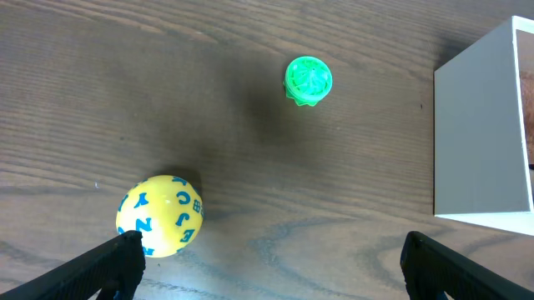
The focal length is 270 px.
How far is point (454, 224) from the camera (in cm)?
30.0
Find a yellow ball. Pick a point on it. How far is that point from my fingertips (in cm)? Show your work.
Where the fingertips would meet: at (265, 246), depth ≈ 9.5 cm
Yellow ball: at (160, 212), depth ≈ 19.6 cm
Forward = object depth − fingertip depth = 19.6 − 9.5 = 10.1 cm
Right of the fingertips ≈ -7.8 cm
Down from the fingertips ≈ 1.1 cm
Straight-line distance = √(forward² + right² + down²) = √(10.1² + (-7.8)² + 1.1²) = 12.8 cm
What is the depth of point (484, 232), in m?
0.303
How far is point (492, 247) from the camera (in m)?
0.300
